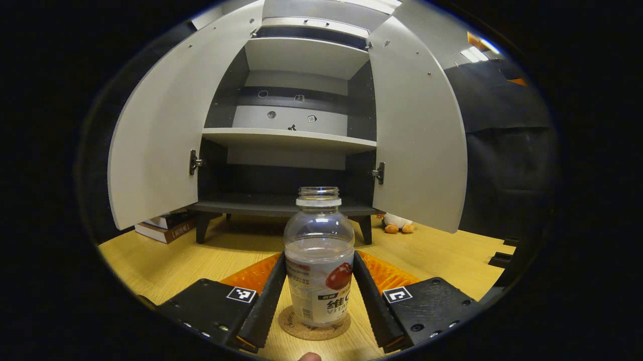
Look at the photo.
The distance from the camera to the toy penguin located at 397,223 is 51.2 centimetres.
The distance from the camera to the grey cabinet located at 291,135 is 33.0 centimetres.
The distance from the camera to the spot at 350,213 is 37.0 centimetres.
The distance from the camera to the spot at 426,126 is 23.6 centimetres.
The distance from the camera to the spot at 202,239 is 30.1 centimetres.
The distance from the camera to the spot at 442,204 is 20.7 centimetres.
